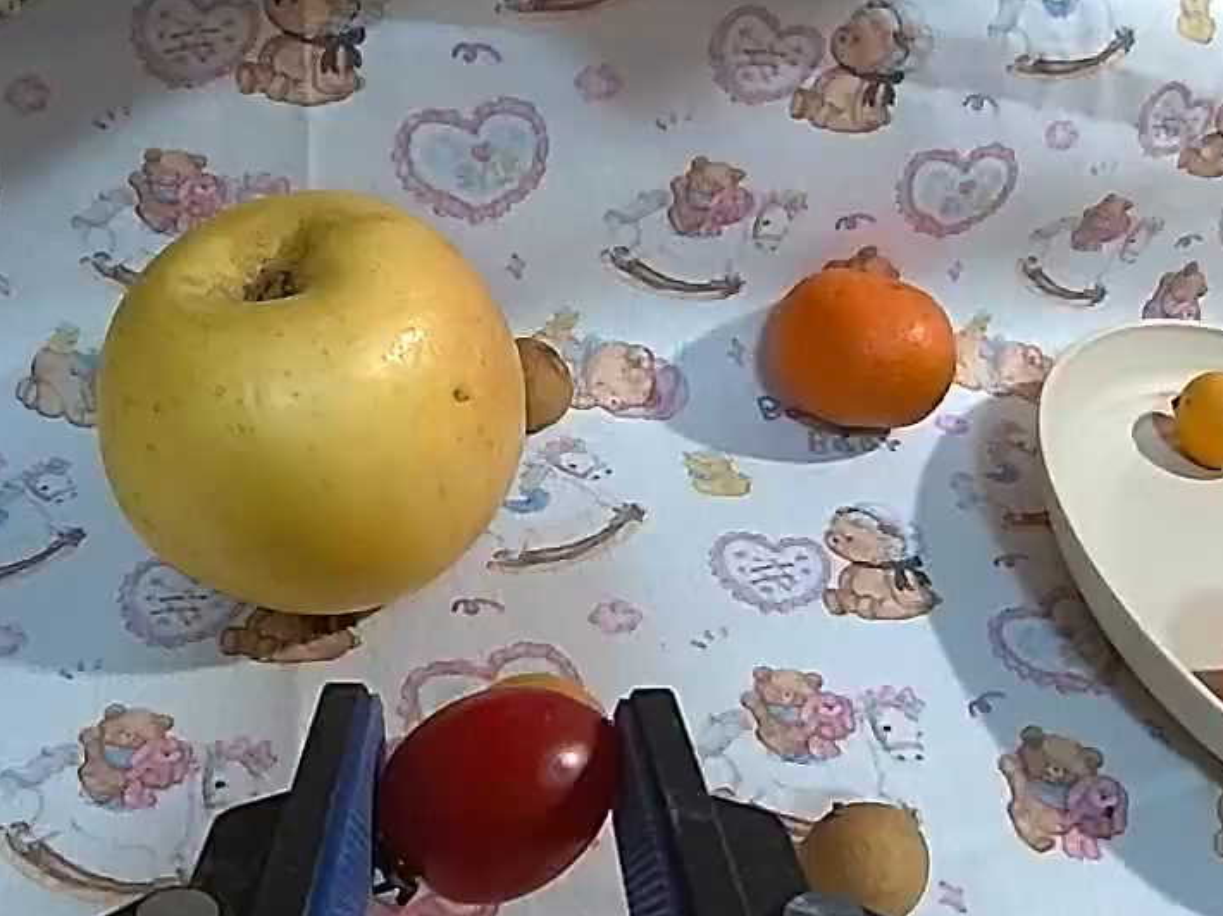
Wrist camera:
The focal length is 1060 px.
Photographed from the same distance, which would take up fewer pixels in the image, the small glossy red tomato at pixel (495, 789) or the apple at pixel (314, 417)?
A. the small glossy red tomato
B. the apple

A.

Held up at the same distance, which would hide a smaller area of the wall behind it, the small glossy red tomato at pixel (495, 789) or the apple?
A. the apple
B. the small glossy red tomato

B.

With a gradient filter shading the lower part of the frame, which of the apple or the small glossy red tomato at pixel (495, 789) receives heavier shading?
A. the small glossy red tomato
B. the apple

A.

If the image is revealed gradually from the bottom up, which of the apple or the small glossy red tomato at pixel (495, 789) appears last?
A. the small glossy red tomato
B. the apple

B.

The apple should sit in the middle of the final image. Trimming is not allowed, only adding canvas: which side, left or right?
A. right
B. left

B.

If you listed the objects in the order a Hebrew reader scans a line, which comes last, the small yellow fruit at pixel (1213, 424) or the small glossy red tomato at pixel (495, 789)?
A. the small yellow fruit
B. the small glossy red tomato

B.

